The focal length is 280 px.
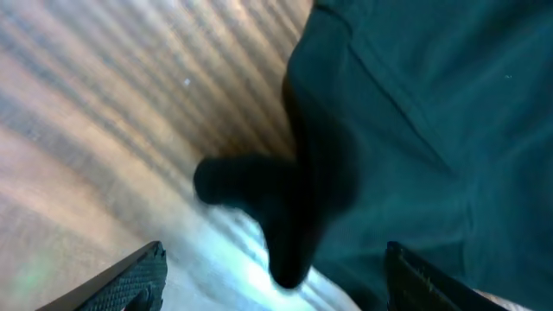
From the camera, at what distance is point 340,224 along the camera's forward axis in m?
0.136

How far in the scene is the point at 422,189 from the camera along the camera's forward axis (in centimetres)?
14.1

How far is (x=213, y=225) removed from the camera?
0.129 metres

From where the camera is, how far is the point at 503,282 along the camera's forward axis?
0.648ft

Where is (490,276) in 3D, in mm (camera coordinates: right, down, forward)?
(148, 83, 192)

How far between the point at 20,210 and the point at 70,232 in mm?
19

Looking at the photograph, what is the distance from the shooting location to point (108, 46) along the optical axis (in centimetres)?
8.7

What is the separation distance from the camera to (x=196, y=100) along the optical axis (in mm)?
101

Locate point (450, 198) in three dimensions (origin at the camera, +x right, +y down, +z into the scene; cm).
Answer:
(9.3, 2.2, 14.8)

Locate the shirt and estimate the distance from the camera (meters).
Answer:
[294,207], 0.126 meters

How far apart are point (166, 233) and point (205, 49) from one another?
8.1 cm

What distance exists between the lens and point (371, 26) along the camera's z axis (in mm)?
102

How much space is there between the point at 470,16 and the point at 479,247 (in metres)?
0.143

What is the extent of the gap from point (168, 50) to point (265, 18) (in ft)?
0.111

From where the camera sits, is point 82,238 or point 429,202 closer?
point 82,238

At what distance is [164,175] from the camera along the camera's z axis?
112 mm

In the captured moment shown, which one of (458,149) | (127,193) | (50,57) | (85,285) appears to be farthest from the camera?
(458,149)

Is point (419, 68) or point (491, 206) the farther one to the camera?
point (491, 206)
